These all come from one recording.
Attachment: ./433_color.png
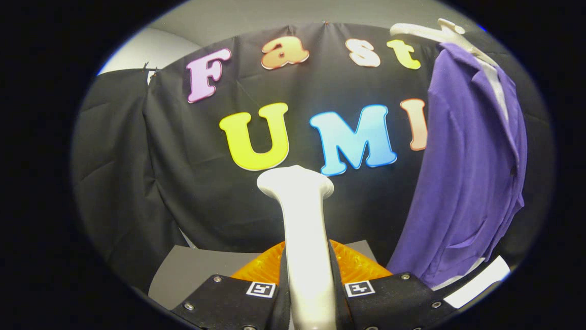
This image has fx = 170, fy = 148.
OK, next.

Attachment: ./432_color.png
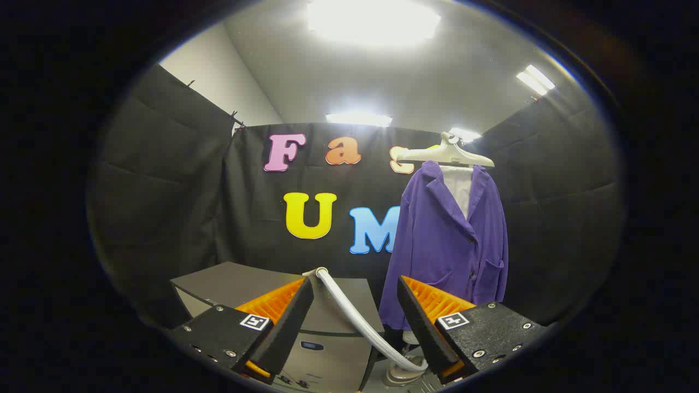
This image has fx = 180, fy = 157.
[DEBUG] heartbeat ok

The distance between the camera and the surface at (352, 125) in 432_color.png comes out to 119 cm.
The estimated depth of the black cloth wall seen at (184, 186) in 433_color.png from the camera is 65 cm.
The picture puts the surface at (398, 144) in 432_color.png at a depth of 118 cm.
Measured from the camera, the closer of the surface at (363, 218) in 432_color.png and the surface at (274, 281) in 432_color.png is the surface at (274, 281) in 432_color.png.
